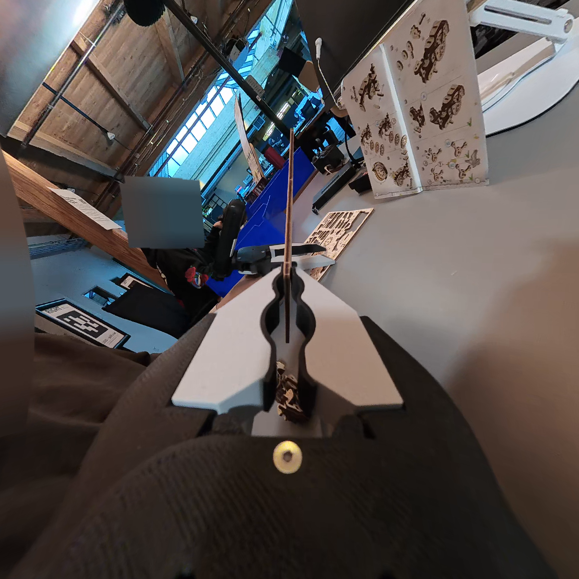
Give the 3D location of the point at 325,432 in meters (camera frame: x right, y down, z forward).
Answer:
(0.031, 0.124, 0.211)

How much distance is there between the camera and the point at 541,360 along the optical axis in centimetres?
13.4

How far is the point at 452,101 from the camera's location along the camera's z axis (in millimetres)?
227

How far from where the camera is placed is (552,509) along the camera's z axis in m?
0.103

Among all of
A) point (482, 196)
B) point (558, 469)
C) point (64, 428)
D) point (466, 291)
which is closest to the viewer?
point (558, 469)

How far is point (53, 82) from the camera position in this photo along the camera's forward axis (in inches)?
120.75

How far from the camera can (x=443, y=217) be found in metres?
0.260

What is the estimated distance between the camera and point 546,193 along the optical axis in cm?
18.8

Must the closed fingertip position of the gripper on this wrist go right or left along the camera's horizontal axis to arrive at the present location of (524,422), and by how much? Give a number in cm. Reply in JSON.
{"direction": "right", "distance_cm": 12.0}

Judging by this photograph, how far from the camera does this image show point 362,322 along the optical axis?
0.300 feet

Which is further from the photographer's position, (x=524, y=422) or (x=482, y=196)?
(x=482, y=196)

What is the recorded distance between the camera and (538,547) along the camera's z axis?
0.329 ft

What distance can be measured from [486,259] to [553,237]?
0.038 m

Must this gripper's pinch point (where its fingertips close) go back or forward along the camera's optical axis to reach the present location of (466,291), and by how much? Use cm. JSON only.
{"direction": "forward", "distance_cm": 3.9}

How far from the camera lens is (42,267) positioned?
13.475 feet

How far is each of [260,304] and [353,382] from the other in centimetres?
4.8

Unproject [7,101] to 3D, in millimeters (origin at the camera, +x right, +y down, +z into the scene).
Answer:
(-1954, -1304, 1682)

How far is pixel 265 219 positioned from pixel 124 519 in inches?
24.26

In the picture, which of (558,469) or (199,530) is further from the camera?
(558,469)

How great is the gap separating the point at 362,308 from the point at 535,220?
15.6 centimetres

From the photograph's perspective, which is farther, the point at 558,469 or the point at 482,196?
the point at 482,196

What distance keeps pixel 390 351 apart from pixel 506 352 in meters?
0.122

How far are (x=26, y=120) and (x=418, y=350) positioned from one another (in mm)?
4946

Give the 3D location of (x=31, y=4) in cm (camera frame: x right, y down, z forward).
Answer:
(-169.0, -186.1, 158.9)

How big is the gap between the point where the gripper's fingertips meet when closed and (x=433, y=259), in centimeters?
16.5

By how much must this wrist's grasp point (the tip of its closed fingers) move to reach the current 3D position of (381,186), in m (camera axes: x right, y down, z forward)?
(0.140, -0.143, 0.216)

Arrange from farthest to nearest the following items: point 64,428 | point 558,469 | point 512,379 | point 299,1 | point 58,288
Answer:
point 58,288, point 299,1, point 64,428, point 512,379, point 558,469
